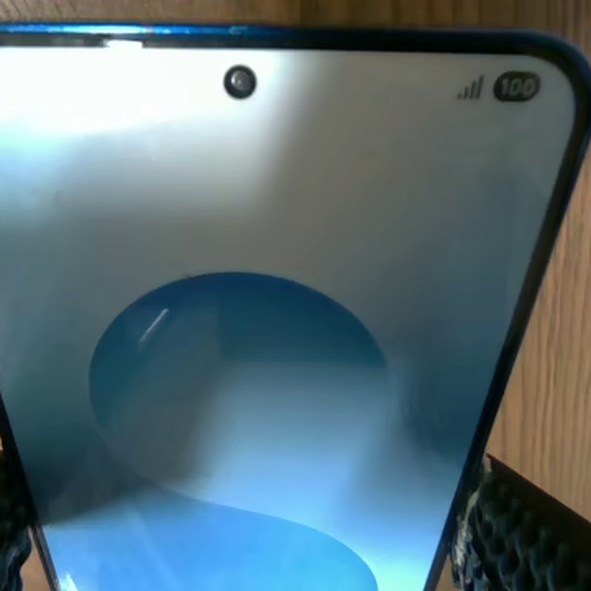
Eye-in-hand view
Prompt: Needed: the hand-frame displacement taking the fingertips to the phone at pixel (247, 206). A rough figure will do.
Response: right: 0 inches, then up: 2 inches, then back: 0 inches

